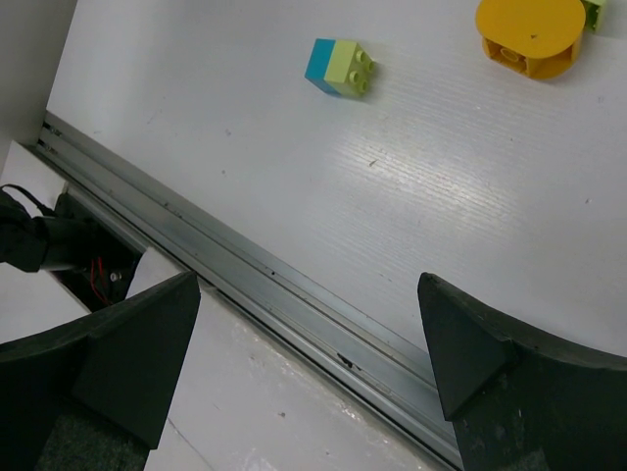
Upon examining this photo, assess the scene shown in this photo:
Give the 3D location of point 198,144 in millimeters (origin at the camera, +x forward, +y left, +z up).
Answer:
(408, 131, 93)

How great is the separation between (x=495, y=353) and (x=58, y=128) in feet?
2.30

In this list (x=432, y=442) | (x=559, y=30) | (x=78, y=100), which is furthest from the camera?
(x=78, y=100)

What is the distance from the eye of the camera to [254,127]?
370mm

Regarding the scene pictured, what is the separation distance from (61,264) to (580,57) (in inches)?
20.73

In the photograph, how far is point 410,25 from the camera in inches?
11.66

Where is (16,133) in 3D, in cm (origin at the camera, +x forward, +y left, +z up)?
(61.6, 49.6, 16.0)

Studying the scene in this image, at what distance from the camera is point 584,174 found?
0.23 meters

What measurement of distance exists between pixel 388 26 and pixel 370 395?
29.2cm

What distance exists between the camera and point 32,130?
2.063 ft

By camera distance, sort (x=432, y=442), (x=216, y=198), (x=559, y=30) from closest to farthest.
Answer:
(x=559, y=30)
(x=432, y=442)
(x=216, y=198)

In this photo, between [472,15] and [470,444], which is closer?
[470,444]

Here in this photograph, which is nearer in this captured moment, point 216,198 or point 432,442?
point 432,442

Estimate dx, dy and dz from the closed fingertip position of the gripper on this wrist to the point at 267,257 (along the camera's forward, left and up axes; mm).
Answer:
(203, 43, -4)

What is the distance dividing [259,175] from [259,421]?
0.22 m

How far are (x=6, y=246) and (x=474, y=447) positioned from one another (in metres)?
0.46

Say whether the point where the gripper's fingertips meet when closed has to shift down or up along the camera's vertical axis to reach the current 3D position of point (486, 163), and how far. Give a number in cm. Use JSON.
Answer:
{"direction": "up", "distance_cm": 6.6}

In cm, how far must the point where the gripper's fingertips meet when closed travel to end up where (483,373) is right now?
7.6

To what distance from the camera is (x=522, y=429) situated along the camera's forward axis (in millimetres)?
71

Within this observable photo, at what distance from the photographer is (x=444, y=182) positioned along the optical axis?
27.5 centimetres

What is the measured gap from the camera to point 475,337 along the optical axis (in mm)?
94

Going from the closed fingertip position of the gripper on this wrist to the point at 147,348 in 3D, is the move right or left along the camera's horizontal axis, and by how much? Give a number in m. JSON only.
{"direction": "left", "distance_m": 0.043}

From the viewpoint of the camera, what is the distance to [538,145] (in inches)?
9.70

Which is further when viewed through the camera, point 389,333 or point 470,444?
point 389,333

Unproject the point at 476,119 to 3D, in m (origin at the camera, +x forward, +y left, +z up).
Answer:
(0.267, -0.108, 0.079)

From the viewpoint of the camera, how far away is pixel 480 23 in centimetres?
24.0

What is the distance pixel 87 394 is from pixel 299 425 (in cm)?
26.4
